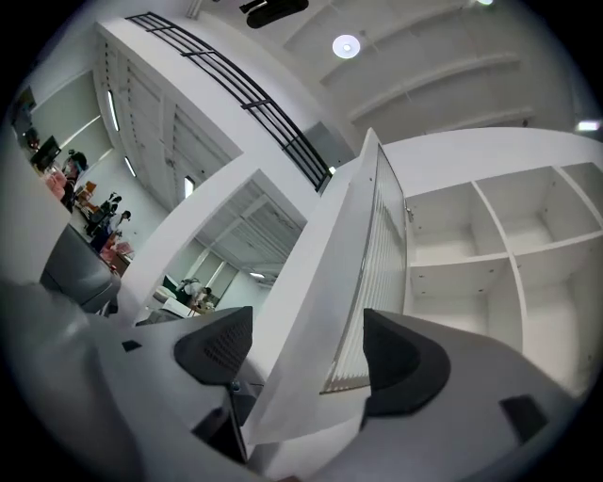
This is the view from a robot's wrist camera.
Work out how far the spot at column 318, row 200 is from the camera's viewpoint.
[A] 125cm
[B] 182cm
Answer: [B]
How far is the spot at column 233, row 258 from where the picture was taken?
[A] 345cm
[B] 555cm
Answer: [B]
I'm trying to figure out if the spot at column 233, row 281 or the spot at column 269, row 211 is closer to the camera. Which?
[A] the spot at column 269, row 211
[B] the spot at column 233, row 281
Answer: [A]
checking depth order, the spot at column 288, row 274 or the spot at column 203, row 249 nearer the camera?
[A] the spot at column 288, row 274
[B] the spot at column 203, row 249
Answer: [A]
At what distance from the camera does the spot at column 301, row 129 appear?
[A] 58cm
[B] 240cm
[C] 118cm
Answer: [B]
